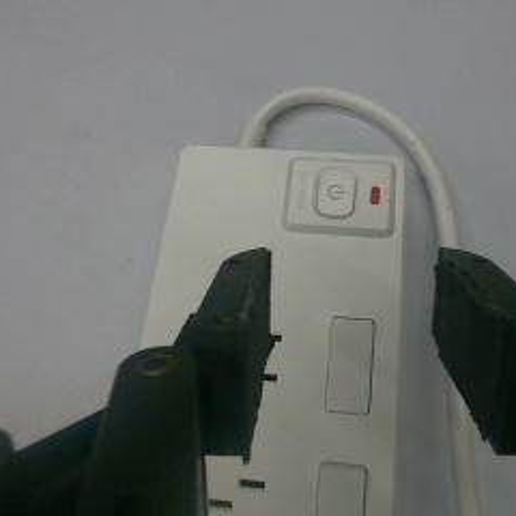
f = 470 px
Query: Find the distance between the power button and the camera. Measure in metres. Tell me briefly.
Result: Maybe 0.163 m.
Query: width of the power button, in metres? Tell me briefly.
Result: 0.013 m or so.
